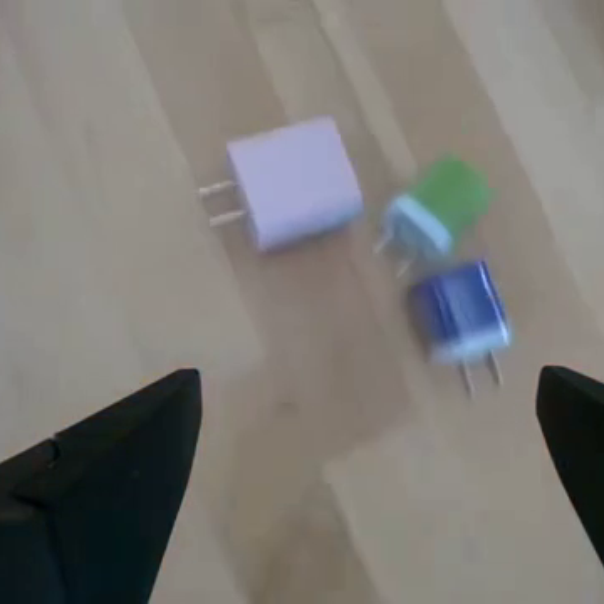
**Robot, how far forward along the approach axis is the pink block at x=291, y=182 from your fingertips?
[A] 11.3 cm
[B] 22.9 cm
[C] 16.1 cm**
A

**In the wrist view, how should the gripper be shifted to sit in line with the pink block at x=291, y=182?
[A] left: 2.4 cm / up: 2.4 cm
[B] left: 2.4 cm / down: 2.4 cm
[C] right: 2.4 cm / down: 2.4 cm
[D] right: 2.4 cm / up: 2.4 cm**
A

